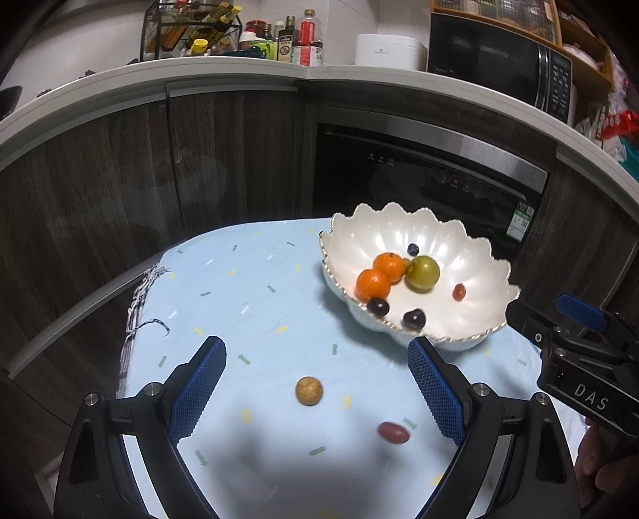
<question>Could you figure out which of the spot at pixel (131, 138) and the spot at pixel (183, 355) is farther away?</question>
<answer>the spot at pixel (131, 138)</answer>
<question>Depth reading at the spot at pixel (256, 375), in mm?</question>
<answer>225 mm</answer>
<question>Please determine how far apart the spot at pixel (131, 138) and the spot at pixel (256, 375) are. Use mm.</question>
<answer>422 mm</answer>
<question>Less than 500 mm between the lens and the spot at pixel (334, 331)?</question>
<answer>yes</answer>
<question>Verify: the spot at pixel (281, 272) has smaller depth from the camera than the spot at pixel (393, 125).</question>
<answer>yes</answer>
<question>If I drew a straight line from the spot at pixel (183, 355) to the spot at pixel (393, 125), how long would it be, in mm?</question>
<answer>583 mm</answer>
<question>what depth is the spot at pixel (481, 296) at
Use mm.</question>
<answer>298 mm</answer>
